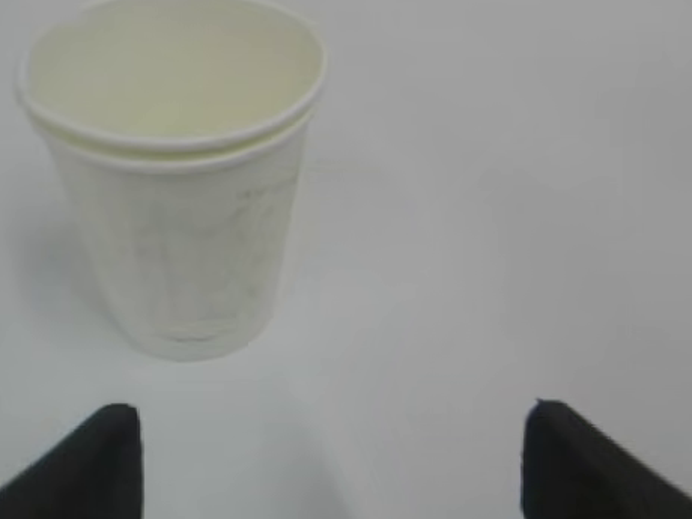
Operator: Estimate depth: the point at [664, 283]. Give it in meters.
Robot: 0.265 meters
Operator: How far from the camera would you say the point at [536, 348] is (meters)?
Robot: 0.238 meters
Operator: Identify whichever of the point at [509, 276] and the point at [256, 245] lies farther from the camera.
Robot: the point at [509, 276]
Operator: How far is the point at [282, 426] away from the point at [664, 283] (meters)?
Robot: 0.146 meters
Operator: So how far away from us is the point at [194, 69] in this picture (meters)?
Robot: 0.211 meters
Operator: The point at [282, 426]: more than 0.5 meters from the lens or not?
Robot: nope
Operator: Please report the distance between the lens and the point at [635, 298]. Give it in meters.
Robot: 0.259 meters
